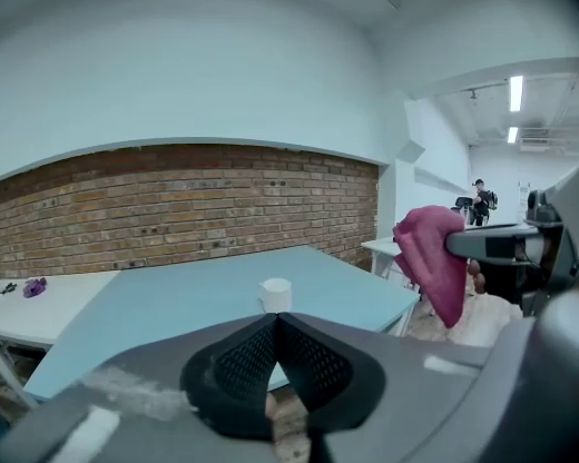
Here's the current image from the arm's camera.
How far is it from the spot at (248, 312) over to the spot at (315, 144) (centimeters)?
96.2 cm
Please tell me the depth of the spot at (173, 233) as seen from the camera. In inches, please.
30.6 in
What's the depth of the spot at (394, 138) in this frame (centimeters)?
122.4 cm
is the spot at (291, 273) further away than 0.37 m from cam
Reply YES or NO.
YES
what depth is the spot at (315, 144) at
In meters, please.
0.957 m
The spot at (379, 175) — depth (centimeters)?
145.2 cm
